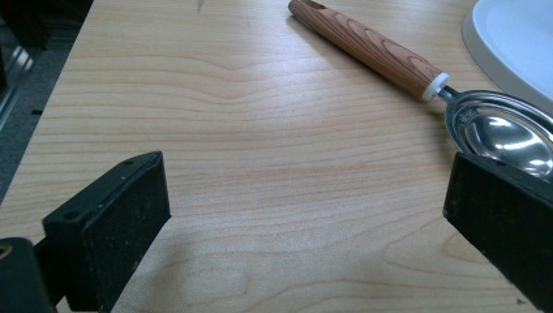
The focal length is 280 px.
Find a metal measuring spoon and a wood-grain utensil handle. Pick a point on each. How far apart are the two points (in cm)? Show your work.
Metal measuring spoon: at (500, 128), depth ≈ 14.9 cm
Wood-grain utensil handle: at (382, 55), depth ≈ 17.0 cm
Difference across the image ≈ 7.1 cm
Depth difference = 17.0 − 14.9 = 2.1 cm
Straight-line distance = √(difference across the image² + depth difference²) = √(7.1² + 2.1²) = 7.4 cm
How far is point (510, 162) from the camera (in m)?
0.138
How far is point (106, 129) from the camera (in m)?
0.133
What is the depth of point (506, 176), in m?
0.070
